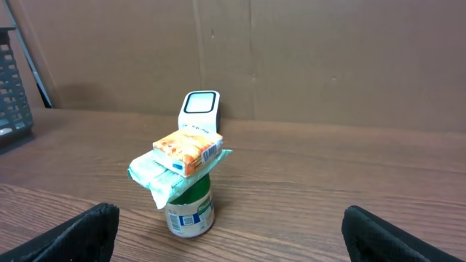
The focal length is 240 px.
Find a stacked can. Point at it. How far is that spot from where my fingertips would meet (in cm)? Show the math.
Where the fingertips would meet: at (230, 216), depth ~ 9.5 cm
Stacked can: at (191, 211), depth ~ 29.1 cm
Ahead = object depth - fingertip depth = 29.1 - 9.5 = 19.6 cm
Right of the fingertips ~ -4.9 cm
Down from the fingertips ~ 6.6 cm
Distance = sqrt(ahead**2 + right**2 + down**2) = sqrt(19.6**2 + (-4.9)**2 + 6.6**2) = 21.3 cm
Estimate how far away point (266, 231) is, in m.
0.313
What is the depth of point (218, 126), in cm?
58.0
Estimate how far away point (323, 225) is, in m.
0.313
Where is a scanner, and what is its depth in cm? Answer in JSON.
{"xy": [200, 109], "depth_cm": 56.0}
